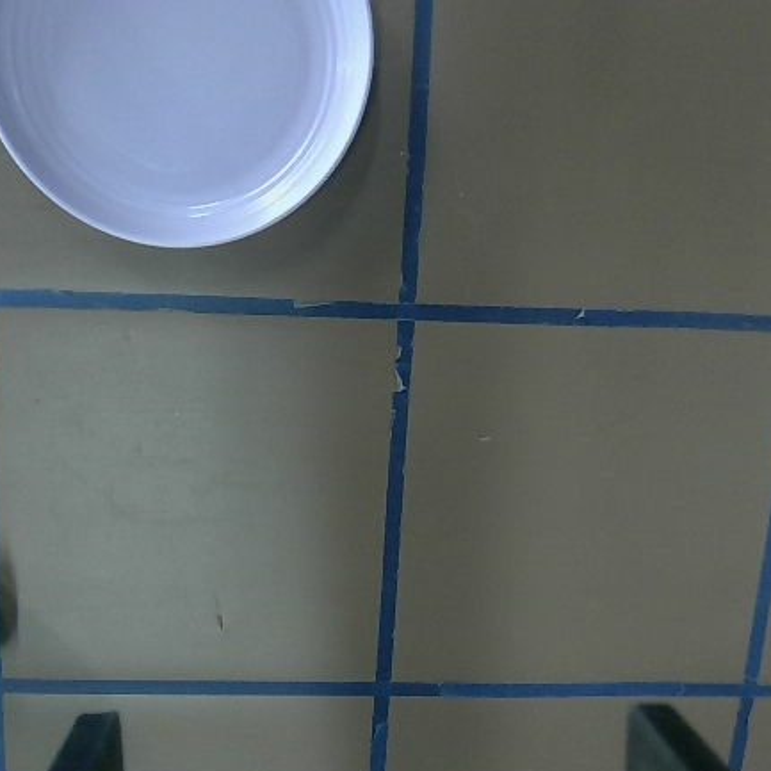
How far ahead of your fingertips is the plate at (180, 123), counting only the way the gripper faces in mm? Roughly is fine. Estimated 305 millimeters.
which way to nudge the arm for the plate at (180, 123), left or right Left, as far as I can tell.
